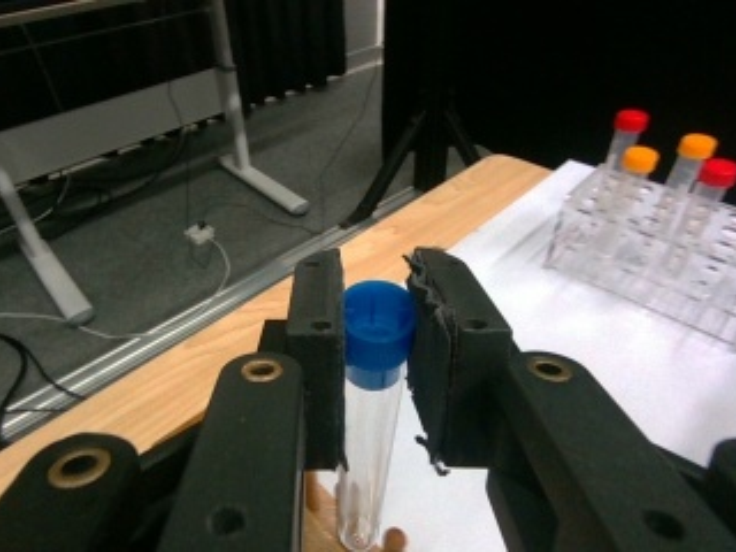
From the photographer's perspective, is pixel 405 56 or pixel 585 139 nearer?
pixel 585 139

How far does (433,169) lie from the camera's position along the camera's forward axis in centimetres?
167.6

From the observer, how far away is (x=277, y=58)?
7.484ft

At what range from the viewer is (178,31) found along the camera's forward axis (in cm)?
187.4

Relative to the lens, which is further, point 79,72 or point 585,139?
point 79,72

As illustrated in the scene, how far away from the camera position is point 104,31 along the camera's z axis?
1628mm

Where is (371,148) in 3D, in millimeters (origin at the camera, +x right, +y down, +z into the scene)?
(10, -517, 2033)

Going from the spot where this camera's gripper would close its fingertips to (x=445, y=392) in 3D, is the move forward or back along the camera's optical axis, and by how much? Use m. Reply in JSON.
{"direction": "back", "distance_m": 0.035}

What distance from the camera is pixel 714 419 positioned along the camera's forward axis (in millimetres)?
344

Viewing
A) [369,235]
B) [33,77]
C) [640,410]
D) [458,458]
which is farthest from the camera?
[33,77]

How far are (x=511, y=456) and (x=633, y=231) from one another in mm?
384

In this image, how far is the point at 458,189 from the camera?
60.7 centimetres

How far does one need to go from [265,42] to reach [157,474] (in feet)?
7.980

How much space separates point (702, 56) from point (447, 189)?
0.659 metres

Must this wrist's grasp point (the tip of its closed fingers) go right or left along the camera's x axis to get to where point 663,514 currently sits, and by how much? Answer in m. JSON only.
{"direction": "right", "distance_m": 0.027}

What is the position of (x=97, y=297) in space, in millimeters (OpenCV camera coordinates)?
(-758, 61, 1343)

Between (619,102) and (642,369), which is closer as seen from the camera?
(642,369)

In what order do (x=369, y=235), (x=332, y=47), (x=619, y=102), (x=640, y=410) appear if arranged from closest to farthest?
(x=640, y=410) < (x=369, y=235) < (x=619, y=102) < (x=332, y=47)

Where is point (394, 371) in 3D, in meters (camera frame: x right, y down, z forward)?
(0.005, 0.018, 0.096)

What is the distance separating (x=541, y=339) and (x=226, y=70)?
151.2cm

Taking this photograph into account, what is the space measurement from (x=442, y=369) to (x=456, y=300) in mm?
12

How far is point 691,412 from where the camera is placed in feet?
1.140

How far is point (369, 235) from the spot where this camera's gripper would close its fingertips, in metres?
0.425

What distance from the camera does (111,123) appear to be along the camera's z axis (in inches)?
57.66

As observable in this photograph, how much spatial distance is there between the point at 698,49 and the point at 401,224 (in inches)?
29.65

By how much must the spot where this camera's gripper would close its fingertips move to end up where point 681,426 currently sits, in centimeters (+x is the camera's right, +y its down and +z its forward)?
(20.3, 9.0, 22.5)

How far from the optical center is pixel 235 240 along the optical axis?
154.5 centimetres
